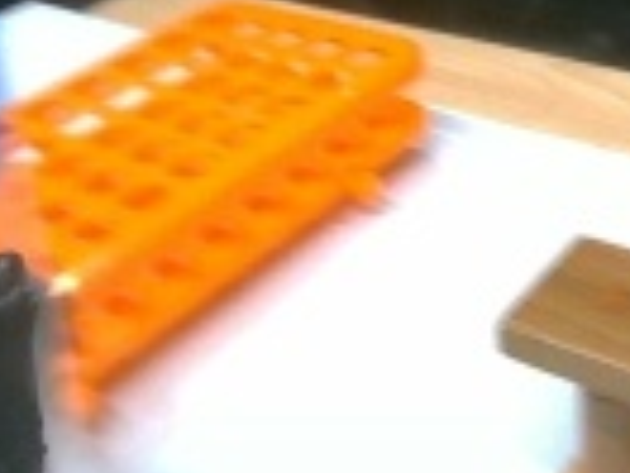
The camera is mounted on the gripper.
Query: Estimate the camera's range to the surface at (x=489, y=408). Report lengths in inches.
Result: 12.1 inches.
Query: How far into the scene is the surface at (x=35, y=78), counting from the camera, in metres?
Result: 0.567 metres.
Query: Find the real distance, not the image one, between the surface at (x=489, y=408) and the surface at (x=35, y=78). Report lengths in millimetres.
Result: 355 millimetres.
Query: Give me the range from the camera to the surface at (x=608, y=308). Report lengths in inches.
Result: 8.0 inches.
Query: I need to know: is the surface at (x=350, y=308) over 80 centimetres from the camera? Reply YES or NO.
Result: NO.
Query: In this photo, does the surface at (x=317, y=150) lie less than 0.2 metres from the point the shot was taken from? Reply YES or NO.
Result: NO.
